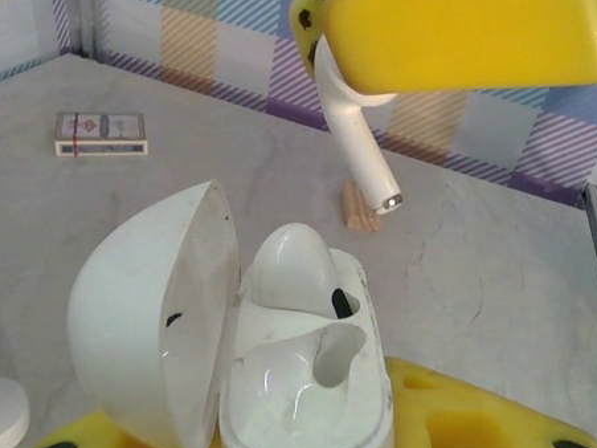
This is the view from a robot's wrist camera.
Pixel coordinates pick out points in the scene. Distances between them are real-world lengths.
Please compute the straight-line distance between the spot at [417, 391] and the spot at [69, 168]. 50.4 cm.
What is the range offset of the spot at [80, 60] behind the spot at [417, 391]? 63.7 cm.
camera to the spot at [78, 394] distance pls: 32.7 cm.
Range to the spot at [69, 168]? 50.8 cm.
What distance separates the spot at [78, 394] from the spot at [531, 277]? 39.0 cm.
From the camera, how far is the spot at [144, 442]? 5.8 cm.
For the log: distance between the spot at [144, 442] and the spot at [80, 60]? 75.2 cm.
